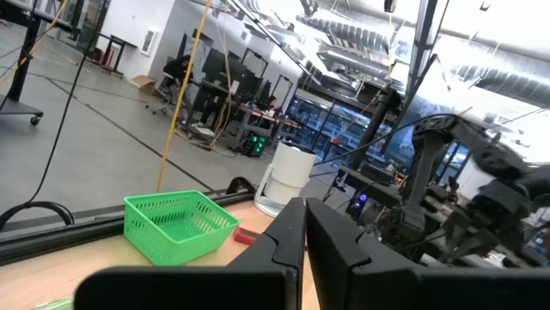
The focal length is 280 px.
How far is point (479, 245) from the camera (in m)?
0.43
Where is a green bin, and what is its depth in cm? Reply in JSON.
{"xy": [178, 226], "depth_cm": 46.8}
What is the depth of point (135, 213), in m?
0.36
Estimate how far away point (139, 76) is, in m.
5.25
